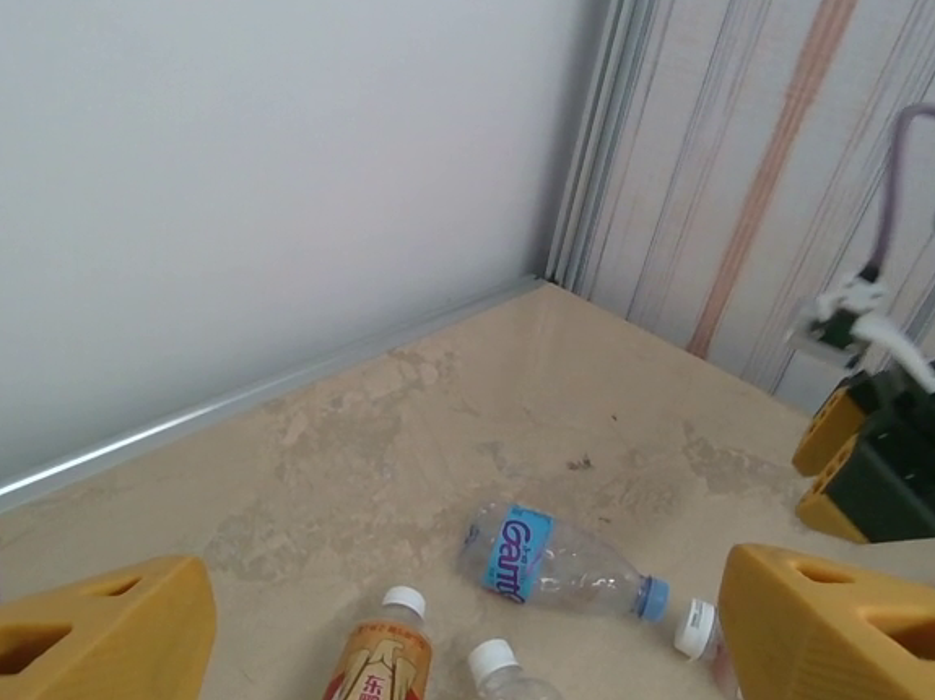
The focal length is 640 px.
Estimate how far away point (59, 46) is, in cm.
47.7
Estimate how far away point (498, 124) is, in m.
0.879
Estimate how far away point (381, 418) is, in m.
0.667
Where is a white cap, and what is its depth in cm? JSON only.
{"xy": [695, 629], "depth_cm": 45.7}
